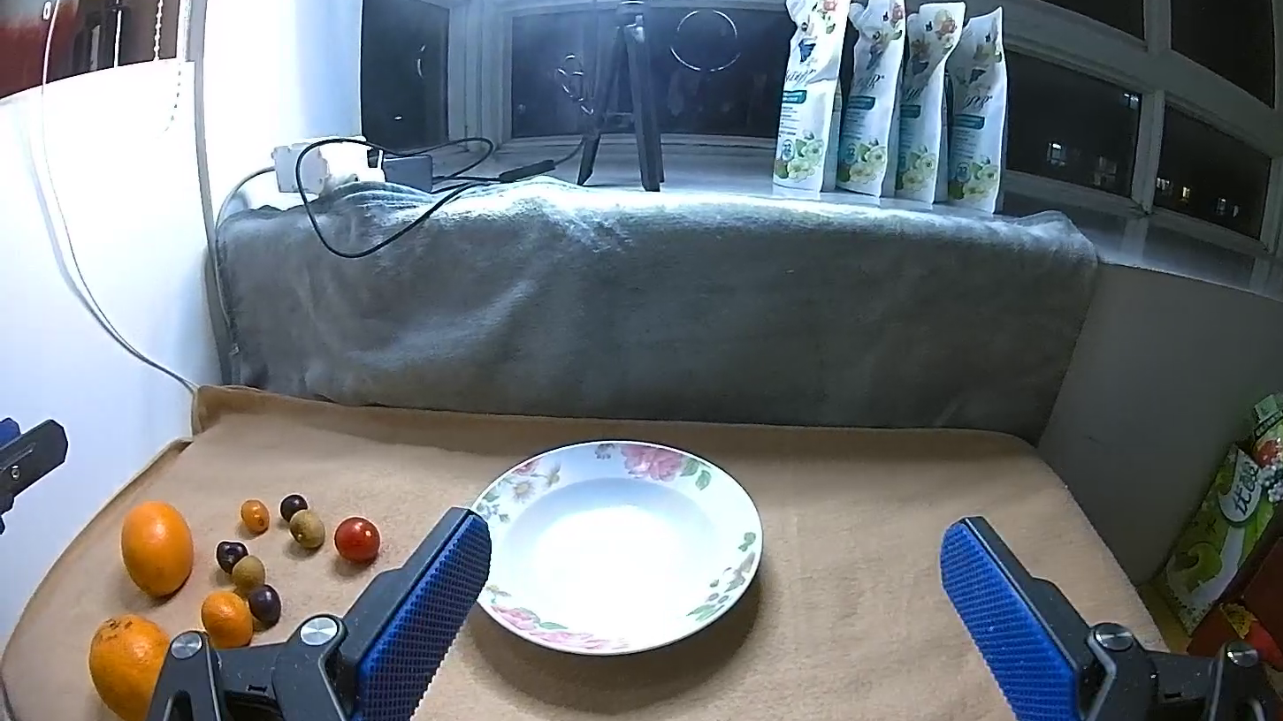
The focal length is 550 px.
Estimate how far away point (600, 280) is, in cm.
37.6
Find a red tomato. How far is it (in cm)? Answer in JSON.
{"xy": [355, 540], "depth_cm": 28.5}
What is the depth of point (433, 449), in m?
0.406
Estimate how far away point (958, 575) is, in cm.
9.9
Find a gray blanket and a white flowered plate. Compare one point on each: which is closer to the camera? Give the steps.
Gray blanket: pixel (542, 297), depth ≈ 37.9 cm
White flowered plate: pixel (621, 548), depth ≈ 32.5 cm
Compare the depths: 32.5 < 37.9
Closer: white flowered plate
